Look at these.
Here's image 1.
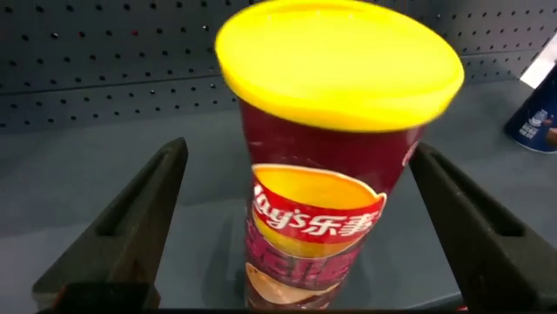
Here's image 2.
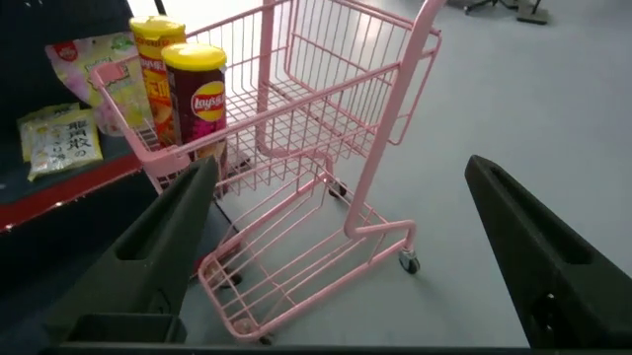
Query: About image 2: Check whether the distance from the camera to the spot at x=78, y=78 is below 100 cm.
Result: yes
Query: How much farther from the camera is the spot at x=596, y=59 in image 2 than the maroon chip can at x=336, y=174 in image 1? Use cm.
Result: 213.7 cm
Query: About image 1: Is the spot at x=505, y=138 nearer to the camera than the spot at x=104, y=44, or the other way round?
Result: the spot at x=104, y=44
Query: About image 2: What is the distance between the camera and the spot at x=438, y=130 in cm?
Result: approximately 159.0 cm
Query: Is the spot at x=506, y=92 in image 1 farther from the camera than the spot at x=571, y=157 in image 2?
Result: no
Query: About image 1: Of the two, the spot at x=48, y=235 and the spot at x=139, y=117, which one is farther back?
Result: the spot at x=139, y=117
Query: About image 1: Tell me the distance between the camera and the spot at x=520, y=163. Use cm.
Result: approximately 34.2 cm
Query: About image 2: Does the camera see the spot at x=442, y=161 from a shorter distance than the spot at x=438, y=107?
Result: yes
